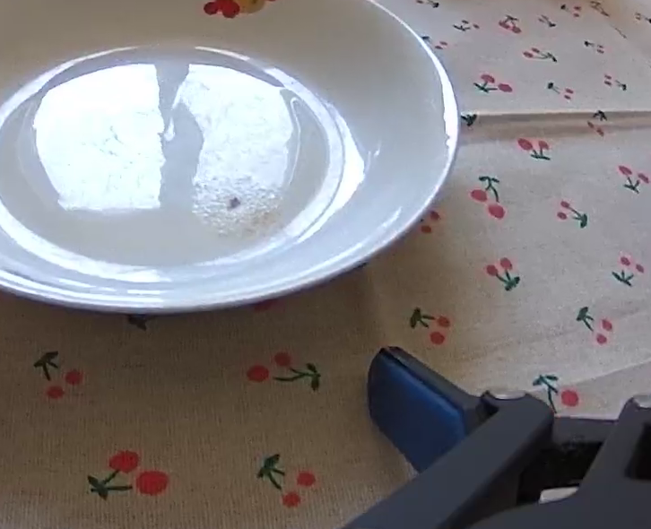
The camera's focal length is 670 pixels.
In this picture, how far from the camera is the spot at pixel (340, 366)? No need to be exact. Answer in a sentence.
Relative to the camera, the spot at pixel (340, 366) sits at a depth of 17 cm.
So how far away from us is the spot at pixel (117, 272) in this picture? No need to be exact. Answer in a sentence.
Looking through the camera, the spot at pixel (117, 272) is about 17 cm away.
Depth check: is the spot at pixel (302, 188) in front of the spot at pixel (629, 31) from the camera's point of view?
yes
